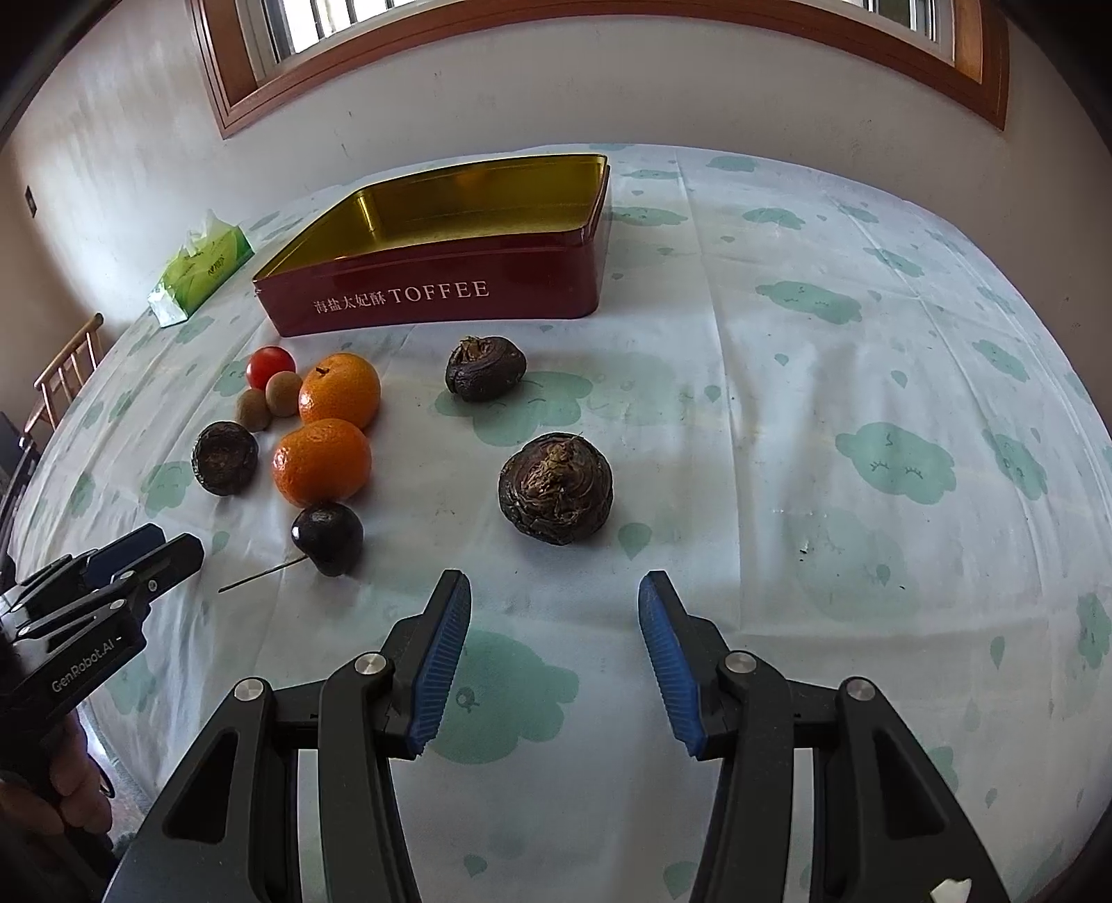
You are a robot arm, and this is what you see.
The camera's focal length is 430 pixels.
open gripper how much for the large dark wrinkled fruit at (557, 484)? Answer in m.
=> about 0.04 metres
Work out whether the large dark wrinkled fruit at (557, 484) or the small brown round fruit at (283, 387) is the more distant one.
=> the small brown round fruit
